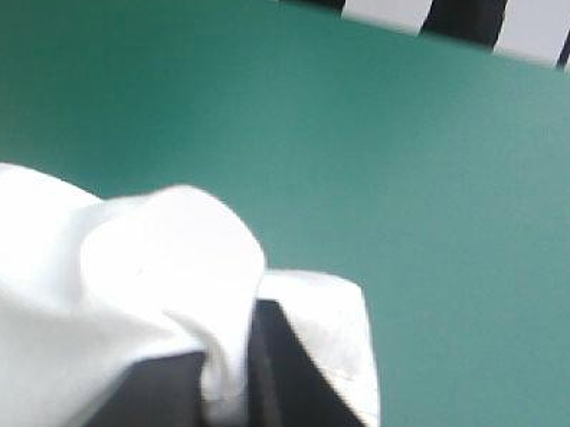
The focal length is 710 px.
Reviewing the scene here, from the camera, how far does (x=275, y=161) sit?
23.60 inches

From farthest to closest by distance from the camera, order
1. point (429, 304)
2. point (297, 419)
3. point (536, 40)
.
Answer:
point (536, 40), point (429, 304), point (297, 419)

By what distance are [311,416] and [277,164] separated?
0.517 metres

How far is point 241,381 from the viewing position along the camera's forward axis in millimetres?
102

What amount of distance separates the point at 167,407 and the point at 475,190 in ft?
1.808

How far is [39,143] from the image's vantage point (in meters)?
0.578

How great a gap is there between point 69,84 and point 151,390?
577 millimetres

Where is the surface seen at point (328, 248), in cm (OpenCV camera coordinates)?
(3.4, 2.7, 56.4)

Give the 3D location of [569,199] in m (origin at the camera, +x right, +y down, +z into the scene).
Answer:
(0.231, -0.013, 0.613)

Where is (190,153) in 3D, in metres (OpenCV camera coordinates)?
(-0.079, -0.051, 0.593)

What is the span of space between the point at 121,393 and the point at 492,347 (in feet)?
1.584

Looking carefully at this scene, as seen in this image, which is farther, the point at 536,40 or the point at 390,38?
the point at 536,40

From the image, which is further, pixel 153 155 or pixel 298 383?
pixel 153 155

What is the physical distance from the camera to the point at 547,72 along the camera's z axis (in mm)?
696

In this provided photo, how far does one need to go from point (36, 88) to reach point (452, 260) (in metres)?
0.381

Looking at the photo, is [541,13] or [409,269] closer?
[409,269]

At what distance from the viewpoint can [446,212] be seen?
0.593 meters

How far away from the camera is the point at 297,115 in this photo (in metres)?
0.631

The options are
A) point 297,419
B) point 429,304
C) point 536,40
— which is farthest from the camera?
point 536,40

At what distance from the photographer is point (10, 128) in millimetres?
583

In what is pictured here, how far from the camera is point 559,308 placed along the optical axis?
1.829 feet

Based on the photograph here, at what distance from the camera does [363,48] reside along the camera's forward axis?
0.691m

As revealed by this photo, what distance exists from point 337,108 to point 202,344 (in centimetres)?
55.5
